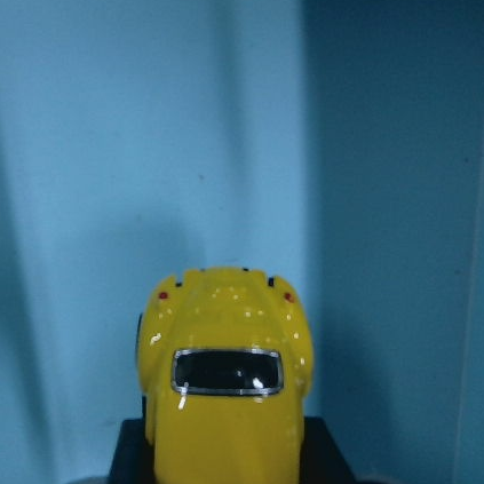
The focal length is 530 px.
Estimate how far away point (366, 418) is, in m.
0.21
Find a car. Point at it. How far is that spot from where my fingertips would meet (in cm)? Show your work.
Where the fingertips would meet: at (222, 452), depth: about 16.0 cm
Car: at (227, 357), depth: about 11.6 cm
Ahead = object depth - fingertip depth = 11.6 - 16.0 = -4.4 cm
Right of the fingertips: about -0.2 cm
Down from the fingertips: about -3.7 cm
Total distance = sqrt(ahead^2 + right^2 + down^2) = sqrt((-4.4)^2 + (-0.2)^2 + (-3.7)^2) = 5.8 cm
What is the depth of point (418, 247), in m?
0.19
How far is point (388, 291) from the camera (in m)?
0.19
